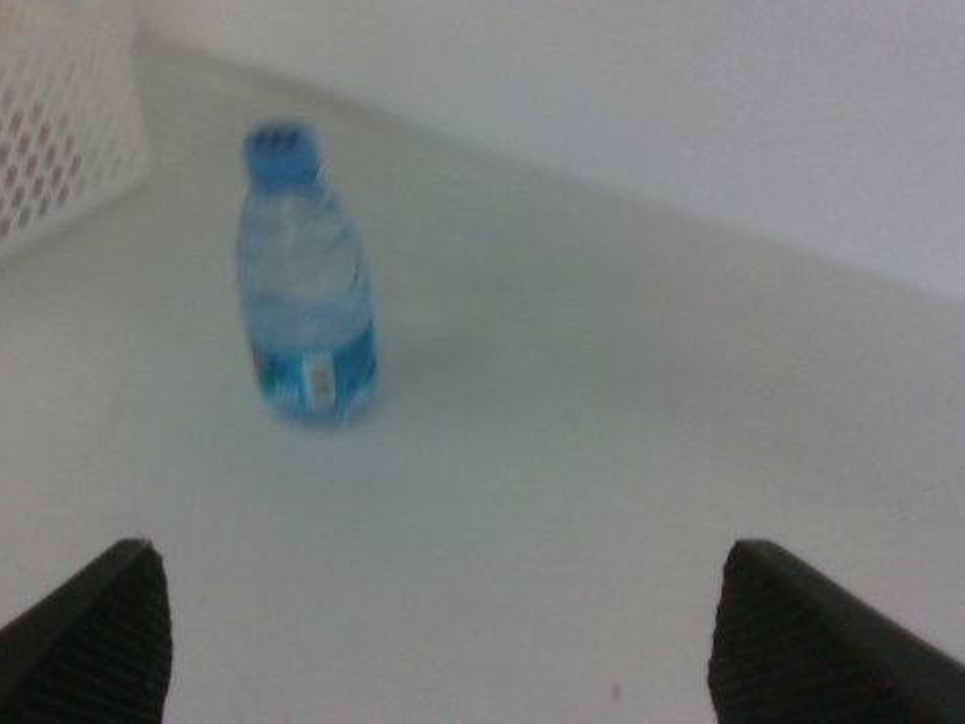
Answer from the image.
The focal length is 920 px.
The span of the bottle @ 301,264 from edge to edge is 59 mm.
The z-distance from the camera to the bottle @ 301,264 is 412 mm.
